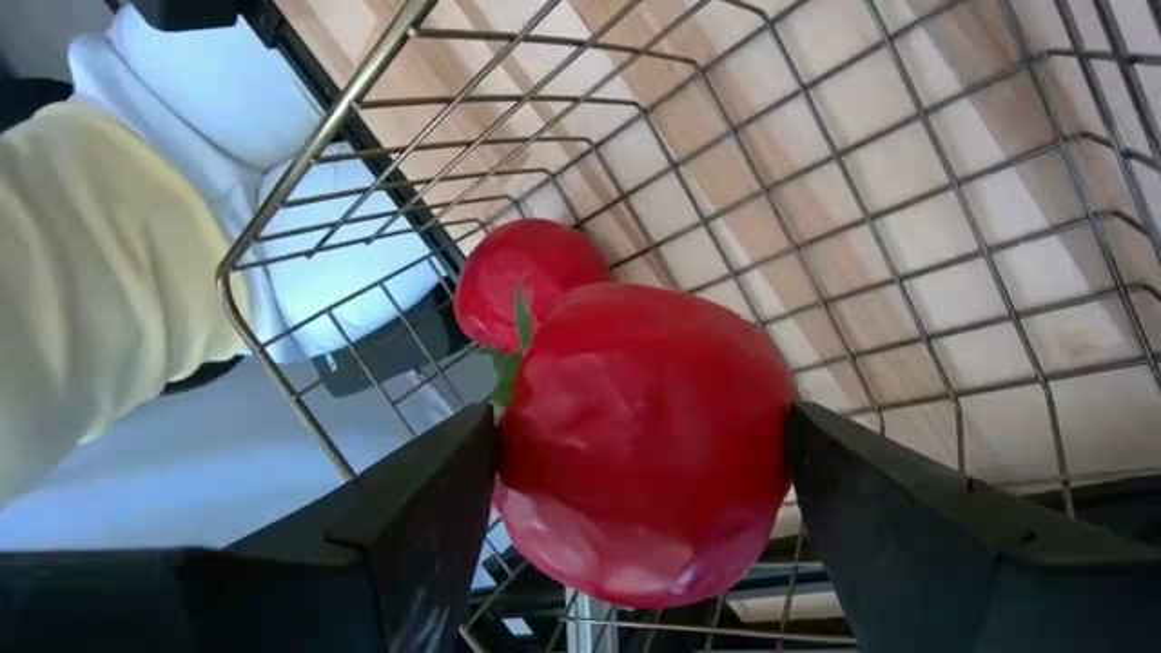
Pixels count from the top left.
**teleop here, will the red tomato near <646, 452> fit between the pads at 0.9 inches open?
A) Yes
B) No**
B

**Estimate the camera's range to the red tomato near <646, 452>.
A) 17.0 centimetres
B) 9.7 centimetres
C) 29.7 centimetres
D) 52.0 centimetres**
B

